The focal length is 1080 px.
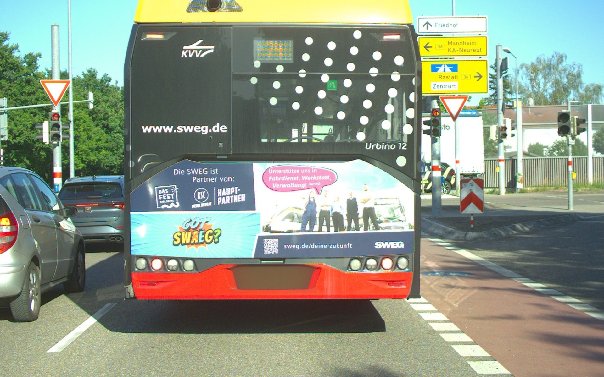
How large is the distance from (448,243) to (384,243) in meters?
12.5

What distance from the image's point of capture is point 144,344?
9.33m

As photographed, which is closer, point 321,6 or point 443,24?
point 321,6

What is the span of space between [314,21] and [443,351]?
296 centimetres

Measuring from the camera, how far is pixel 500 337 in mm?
9753

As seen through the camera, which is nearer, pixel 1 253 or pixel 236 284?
pixel 236 284

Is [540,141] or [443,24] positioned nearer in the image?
[443,24]

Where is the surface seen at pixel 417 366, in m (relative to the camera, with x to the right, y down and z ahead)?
(0.91, 1.40, 8.38)

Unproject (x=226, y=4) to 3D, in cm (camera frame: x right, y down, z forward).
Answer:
(-65, -158, 955)

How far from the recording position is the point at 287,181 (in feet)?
30.4

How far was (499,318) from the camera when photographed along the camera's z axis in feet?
36.0

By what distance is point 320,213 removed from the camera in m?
9.03

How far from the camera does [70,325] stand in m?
10.6

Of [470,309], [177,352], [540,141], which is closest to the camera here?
[177,352]

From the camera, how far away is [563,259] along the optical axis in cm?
1814

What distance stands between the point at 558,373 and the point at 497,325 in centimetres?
253

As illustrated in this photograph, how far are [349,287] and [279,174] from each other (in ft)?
3.87

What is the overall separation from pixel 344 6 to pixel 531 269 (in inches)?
337

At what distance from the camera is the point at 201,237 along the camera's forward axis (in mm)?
9056

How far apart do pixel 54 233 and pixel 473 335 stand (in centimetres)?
422

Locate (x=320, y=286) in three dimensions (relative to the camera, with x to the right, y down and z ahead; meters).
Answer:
(0.17, 0.86, 9.09)

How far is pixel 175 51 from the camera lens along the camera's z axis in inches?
358

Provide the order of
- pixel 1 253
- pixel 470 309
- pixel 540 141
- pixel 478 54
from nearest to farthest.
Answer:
pixel 1 253, pixel 470 309, pixel 478 54, pixel 540 141
